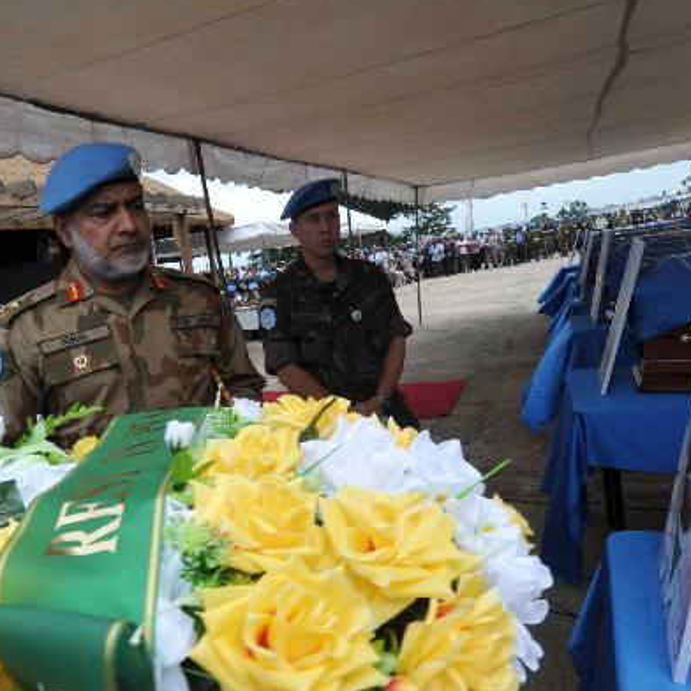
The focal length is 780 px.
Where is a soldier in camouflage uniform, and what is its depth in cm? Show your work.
Pixel: (111, 314)
Edges: (83, 145), (129, 409)
Size in pixels = √((129 − 83)² + (409 − 145)²) = 268 px
Real size ≈ 52.8 cm
Distance = focal length × real size ÷ size in pixels = 780 × 52.8 ÷ 268 = 153.7 cm
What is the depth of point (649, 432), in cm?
159.0
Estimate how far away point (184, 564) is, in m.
0.534
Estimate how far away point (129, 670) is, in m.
0.460
